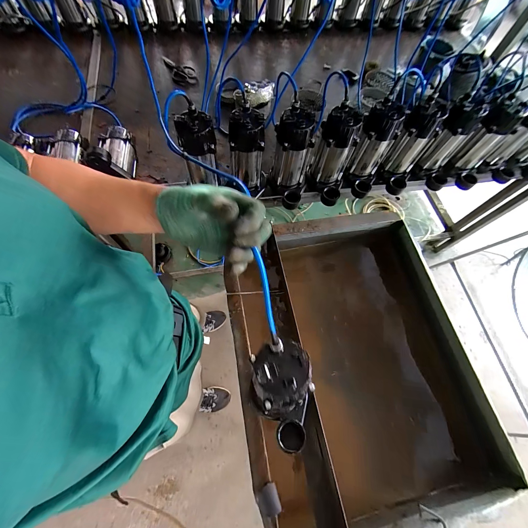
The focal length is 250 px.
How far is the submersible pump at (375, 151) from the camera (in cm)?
73.3
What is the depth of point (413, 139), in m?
0.71
